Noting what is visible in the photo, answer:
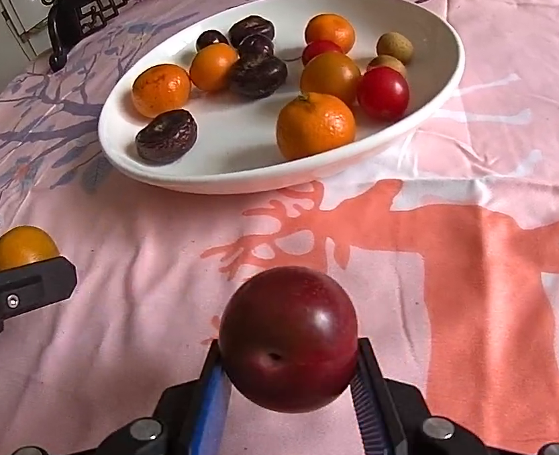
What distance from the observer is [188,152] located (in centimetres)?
25.9

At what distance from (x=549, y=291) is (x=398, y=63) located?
0.16m

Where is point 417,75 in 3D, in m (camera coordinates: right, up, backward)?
(0.090, 0.102, -0.251)

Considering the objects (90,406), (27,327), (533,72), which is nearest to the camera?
(90,406)

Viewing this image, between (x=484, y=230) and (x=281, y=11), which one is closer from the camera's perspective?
(x=484, y=230)

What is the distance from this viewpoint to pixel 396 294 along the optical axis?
16.8 centimetres

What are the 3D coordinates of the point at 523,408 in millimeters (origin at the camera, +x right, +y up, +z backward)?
(89, -66, -122)

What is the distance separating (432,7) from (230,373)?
364 millimetres

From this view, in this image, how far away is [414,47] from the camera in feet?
0.88

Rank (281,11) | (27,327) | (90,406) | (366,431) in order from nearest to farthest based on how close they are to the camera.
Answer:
(366,431), (90,406), (27,327), (281,11)

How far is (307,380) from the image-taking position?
9.6 cm

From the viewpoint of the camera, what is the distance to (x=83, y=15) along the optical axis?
1.775 feet

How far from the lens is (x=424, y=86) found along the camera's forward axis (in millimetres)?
234

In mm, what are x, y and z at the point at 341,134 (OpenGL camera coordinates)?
(29, 45, -194)

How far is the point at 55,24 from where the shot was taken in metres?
0.51

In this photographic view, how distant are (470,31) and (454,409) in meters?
0.30

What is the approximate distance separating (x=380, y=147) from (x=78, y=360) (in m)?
0.18

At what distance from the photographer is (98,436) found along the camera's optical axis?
15.5cm

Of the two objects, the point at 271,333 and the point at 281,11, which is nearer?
the point at 271,333

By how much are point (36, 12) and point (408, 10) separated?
157.1cm

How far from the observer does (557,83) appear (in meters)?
0.23

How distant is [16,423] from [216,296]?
0.13 meters
